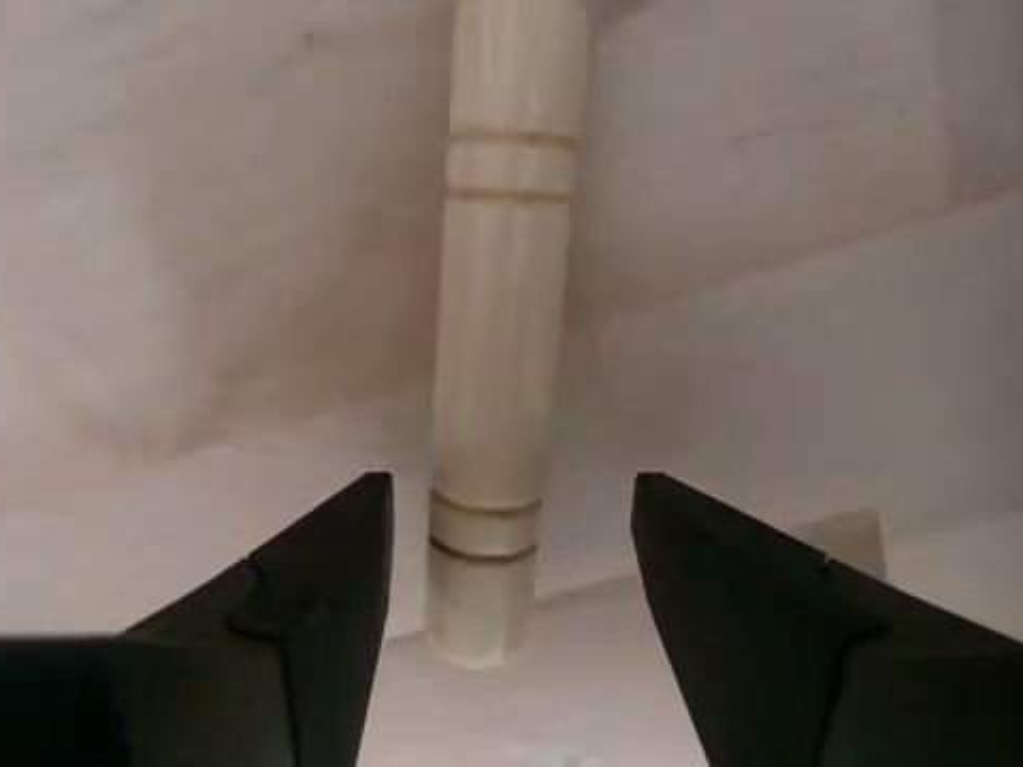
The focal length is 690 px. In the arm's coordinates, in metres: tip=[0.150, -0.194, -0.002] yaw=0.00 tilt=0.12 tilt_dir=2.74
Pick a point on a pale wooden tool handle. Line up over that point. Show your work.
Pale wooden tool handle: at (504, 361)
Where the gripper would land: (519, 510)
Gap right in the image ≈ -0.002 m
Gap up in the image ≈ 0.026 m
Image right, in the arm's axes = (cos(yaw), sin(yaw)) = (cos(0.00), sin(0.00)) = (1.000, 0.000)
Image up, in the arm's axes = (-sin(yaw), cos(yaw)) = (0.000, 1.000)
Move = gap right × image right + gap up × image up = -0.002 × (1.000, 0.000) + 0.026 × (0.000, 1.000) = (-0.002, 0.026) m
Target = tip + move = (0.150, -0.194) + (-0.002, 0.026) = (0.148, -0.168) m
Length of the move = √((-0.002)² + 0.026²) = 0.026 m
Lined up before the move (within 0.02 m)? 0.026 ≥ 0.02, so no
